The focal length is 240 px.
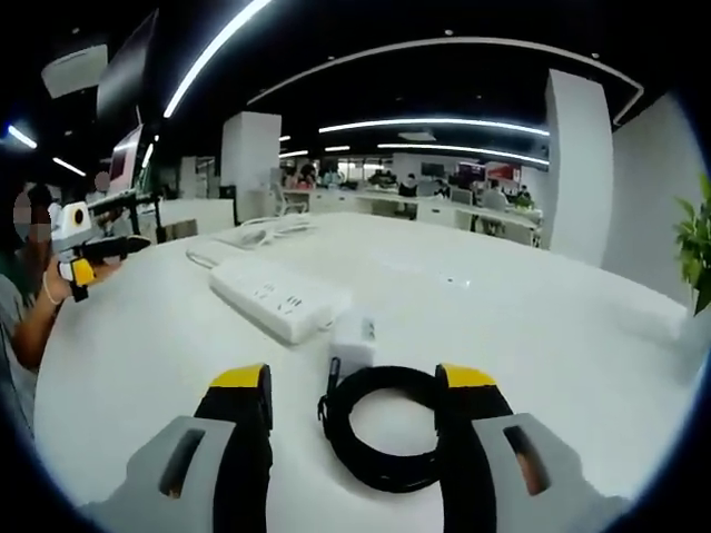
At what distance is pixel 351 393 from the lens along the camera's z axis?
13.8cm

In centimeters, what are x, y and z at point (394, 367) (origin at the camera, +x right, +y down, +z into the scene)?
(2.9, 7.6, 16.3)

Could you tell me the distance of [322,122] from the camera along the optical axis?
458.5cm

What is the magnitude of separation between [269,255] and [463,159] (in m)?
5.26

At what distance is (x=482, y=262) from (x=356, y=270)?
11.75 inches

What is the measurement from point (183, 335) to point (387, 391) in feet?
0.71

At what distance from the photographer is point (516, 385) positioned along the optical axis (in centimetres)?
15.1

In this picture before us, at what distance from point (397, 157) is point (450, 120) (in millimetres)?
1555

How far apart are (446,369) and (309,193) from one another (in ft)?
10.82

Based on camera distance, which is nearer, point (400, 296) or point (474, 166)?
point (400, 296)

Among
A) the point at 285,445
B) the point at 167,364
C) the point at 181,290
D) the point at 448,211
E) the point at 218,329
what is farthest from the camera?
the point at 448,211

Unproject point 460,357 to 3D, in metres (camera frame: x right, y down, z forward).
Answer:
(0.100, 0.087, 0.196)

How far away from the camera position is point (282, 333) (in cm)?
21.4

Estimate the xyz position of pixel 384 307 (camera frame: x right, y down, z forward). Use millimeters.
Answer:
(36, 51, 286)

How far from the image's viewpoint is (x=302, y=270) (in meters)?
0.39

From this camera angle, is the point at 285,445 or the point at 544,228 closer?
the point at 285,445

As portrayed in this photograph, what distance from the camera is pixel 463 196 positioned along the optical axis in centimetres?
317.0

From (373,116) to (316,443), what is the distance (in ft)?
17.13

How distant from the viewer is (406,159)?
4.82 meters

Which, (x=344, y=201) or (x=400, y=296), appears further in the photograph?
(x=344, y=201)

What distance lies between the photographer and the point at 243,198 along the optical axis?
13.301ft

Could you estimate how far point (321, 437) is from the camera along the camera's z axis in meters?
0.12

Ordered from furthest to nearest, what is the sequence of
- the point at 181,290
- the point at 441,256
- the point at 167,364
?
the point at 441,256, the point at 181,290, the point at 167,364
